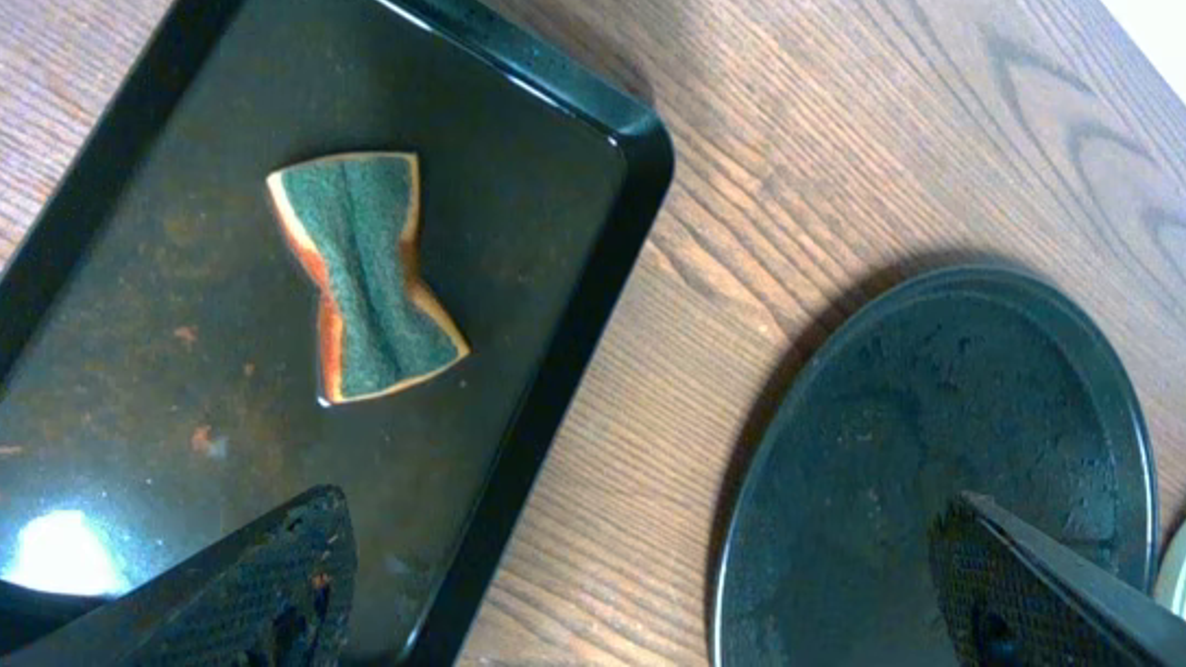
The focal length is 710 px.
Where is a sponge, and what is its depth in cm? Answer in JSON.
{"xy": [345, 197], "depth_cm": 25.9}
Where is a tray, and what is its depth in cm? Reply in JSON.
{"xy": [138, 428], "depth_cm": 25.5}
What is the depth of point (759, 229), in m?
0.376
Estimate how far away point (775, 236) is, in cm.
38.0
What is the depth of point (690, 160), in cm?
35.8
